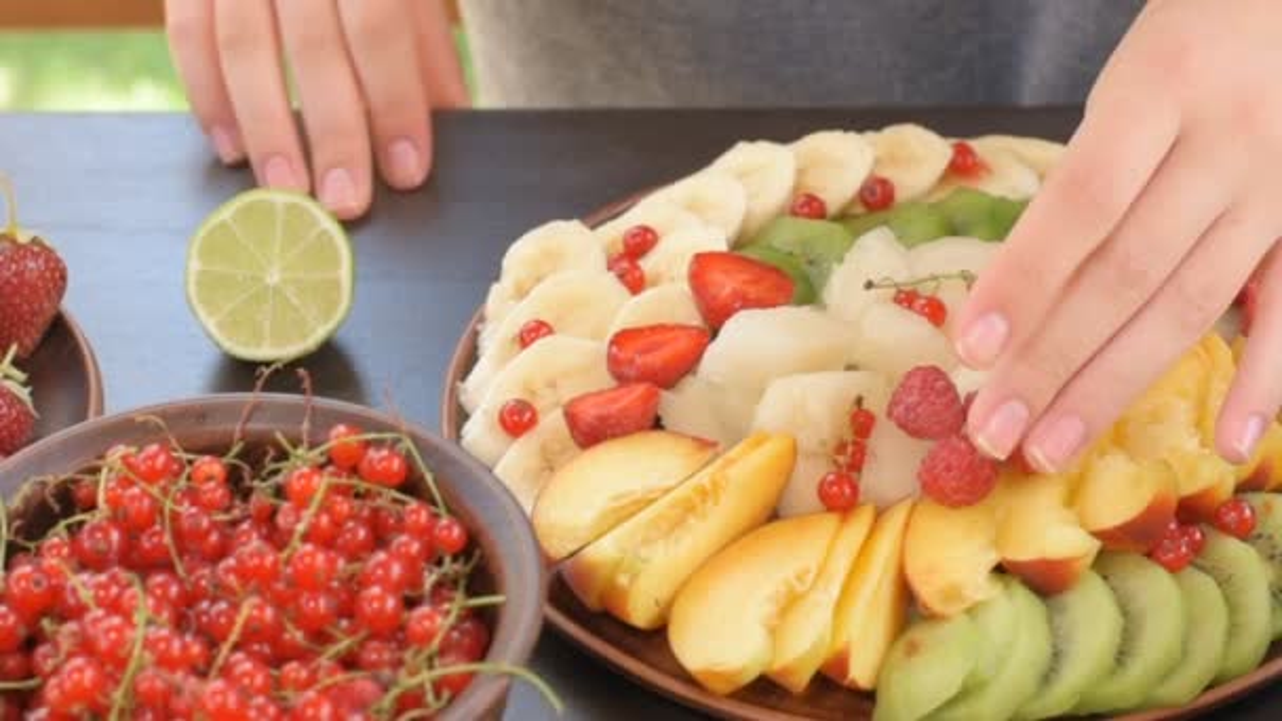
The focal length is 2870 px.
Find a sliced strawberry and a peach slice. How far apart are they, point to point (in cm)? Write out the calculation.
Sliced strawberry: pixel (656, 353), depth ≈ 79.1 cm
Peach slice: pixel (682, 532), depth ≈ 73.5 cm
Gap across the image ≈ 4.7 cm
Depth gap = 79.1 - 73.5 = 5.6 cm
Distance = sqrt(gap across the image^2 + depth gap^2) = sqrt(4.7^2 + 5.6^2) = 7.3 cm
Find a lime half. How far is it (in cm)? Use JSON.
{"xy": [270, 275], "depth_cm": 85.1}
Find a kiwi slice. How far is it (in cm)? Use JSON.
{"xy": [1238, 599], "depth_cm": 73.1}
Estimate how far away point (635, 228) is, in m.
0.864
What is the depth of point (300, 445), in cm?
68.2
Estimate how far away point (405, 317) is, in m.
0.874
